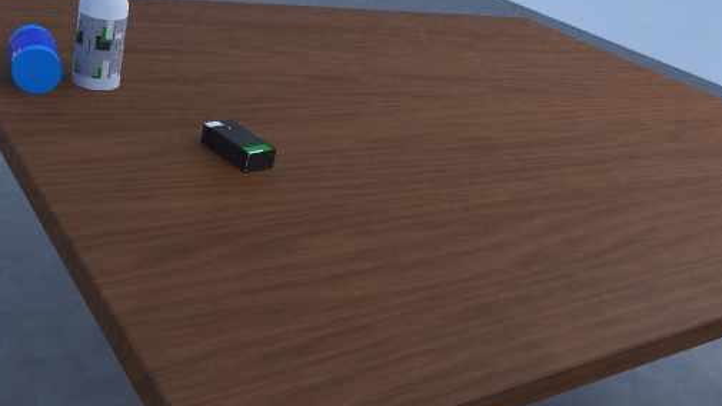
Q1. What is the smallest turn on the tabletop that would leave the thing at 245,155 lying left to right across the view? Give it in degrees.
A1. 43

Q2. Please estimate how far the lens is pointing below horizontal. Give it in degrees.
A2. 25

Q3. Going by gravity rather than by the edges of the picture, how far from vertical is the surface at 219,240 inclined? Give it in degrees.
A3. 90

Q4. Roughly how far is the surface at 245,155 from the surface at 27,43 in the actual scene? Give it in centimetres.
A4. 29.9

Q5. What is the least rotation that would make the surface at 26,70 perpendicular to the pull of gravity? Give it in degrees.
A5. 90

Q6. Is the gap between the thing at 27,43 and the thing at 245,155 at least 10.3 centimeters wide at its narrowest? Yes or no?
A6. yes

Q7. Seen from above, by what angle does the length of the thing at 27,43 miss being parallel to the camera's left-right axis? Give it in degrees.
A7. 65

